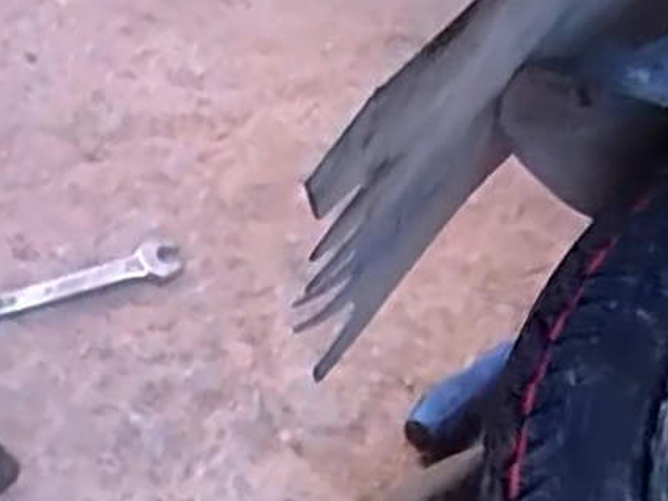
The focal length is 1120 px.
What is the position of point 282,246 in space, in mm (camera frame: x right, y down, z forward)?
(-35, -2, 748)

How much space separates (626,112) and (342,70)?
1.712 feet

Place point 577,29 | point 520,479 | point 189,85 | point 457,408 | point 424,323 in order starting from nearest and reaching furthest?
1. point 520,479
2. point 577,29
3. point 457,408
4. point 424,323
5. point 189,85

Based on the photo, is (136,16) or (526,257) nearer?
(526,257)

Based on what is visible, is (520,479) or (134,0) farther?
(134,0)

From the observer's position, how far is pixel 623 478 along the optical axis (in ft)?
1.160

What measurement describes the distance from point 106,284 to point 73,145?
153 millimetres

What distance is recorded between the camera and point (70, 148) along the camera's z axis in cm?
80.0

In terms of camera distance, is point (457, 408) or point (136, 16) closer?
point (457, 408)

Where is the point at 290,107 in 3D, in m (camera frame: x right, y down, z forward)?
(-0.034, -0.107, 0.852)

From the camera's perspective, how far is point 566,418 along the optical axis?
364mm

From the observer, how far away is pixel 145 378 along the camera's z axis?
0.645m

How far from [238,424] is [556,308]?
0.285 m

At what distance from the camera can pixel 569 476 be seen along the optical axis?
13.92 inches

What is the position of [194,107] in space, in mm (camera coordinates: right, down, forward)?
(-107, -109, 857)

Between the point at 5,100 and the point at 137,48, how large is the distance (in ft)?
0.403

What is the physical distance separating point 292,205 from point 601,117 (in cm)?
37.3

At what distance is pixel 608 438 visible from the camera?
359 mm

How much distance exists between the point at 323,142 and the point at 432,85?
50.5 centimetres

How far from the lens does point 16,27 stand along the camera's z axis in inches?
35.98

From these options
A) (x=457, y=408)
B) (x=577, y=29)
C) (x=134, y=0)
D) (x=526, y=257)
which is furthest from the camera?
(x=134, y=0)

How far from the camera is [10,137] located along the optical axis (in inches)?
31.34

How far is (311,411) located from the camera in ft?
2.086
